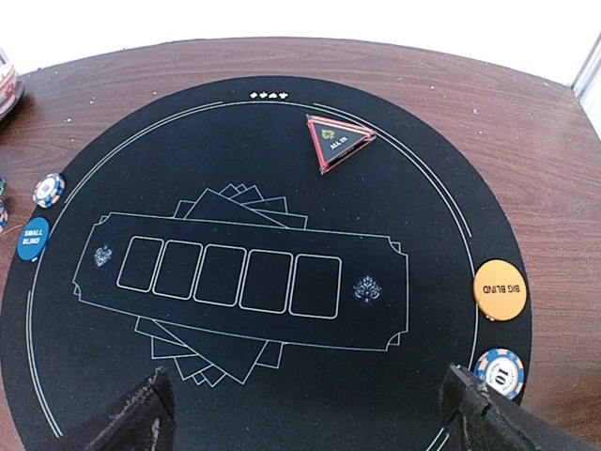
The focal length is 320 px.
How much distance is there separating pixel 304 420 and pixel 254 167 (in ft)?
0.67

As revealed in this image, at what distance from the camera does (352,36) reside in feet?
1.35

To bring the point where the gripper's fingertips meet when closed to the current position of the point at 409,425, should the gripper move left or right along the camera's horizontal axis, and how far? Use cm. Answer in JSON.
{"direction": "right", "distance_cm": 6.6}

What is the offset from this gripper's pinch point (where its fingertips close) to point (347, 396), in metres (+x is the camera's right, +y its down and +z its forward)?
(0.026, 0.057, 0.091)

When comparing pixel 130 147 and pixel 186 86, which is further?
pixel 186 86

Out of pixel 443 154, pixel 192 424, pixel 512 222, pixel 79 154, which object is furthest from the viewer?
pixel 79 154

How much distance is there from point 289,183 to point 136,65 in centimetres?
33.7

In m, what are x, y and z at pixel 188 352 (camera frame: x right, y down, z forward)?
(-0.081, 0.090, 0.199)

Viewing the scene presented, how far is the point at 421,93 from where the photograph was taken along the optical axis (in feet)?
1.08

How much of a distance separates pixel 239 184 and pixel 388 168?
0.13 m

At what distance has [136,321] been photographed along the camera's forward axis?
0.21 metres

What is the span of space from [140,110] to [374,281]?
32.1 centimetres

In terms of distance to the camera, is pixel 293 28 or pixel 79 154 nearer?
pixel 79 154

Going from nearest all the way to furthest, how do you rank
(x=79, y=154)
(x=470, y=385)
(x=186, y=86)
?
(x=470, y=385), (x=79, y=154), (x=186, y=86)

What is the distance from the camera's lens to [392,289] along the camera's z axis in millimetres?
218

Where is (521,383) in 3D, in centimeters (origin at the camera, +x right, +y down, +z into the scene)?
(15.4, 11.4, 17.0)

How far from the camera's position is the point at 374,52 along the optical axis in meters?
0.37

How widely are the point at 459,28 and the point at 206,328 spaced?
0.48 meters

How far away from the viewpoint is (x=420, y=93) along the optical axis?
32.9 cm

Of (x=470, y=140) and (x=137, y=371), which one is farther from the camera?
(x=470, y=140)

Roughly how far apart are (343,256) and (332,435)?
0.13 m

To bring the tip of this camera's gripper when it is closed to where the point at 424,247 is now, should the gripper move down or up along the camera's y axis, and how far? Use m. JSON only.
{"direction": "up", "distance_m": 0.036}

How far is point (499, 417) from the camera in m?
0.06

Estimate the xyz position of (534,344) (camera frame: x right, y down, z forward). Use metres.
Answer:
(0.178, 0.094, 0.191)

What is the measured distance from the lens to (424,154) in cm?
27.9

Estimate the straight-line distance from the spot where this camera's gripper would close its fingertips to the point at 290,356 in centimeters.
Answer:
11.1

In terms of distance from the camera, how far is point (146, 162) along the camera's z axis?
286 mm
